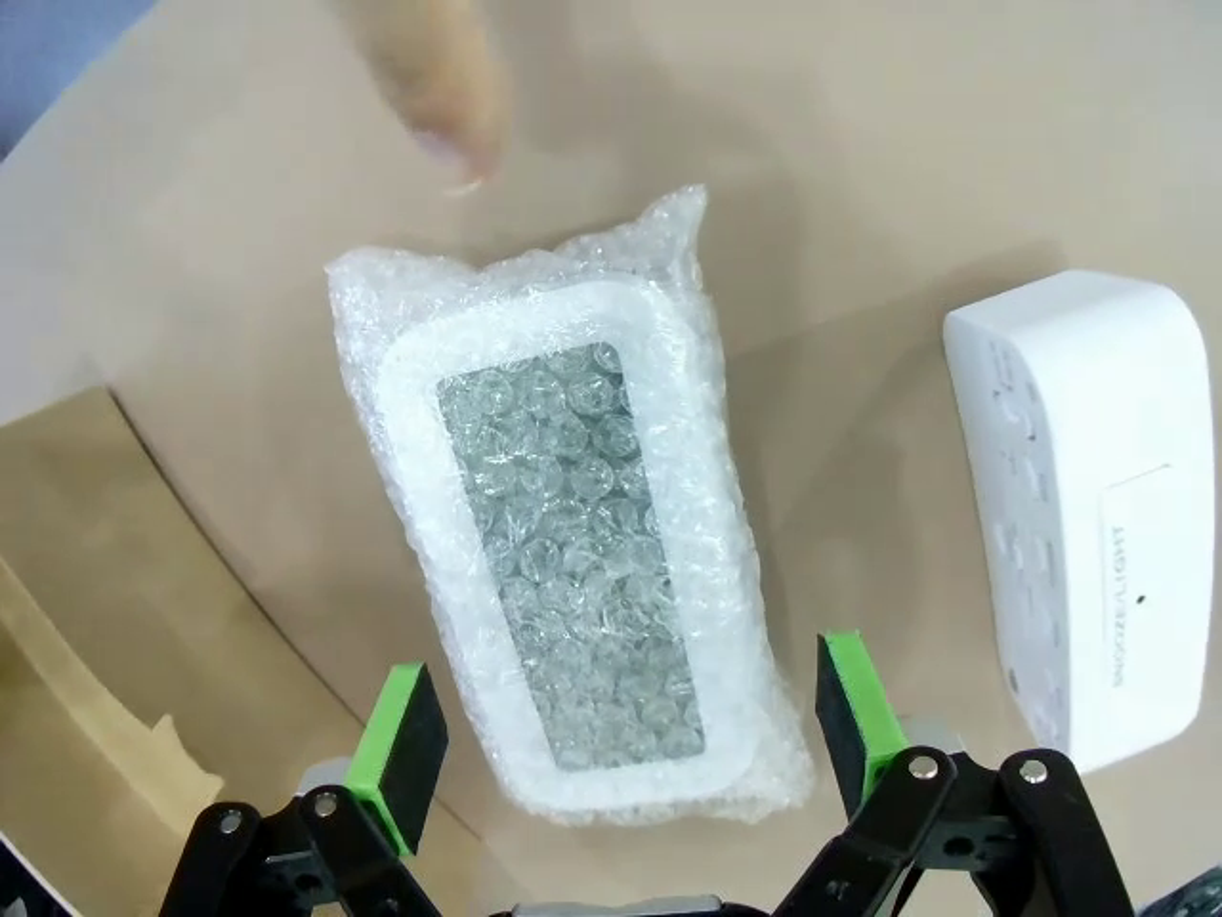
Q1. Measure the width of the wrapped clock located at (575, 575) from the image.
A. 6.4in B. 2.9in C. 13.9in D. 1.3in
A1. B. 2.9in

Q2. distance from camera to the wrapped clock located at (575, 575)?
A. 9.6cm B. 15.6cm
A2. B. 15.6cm

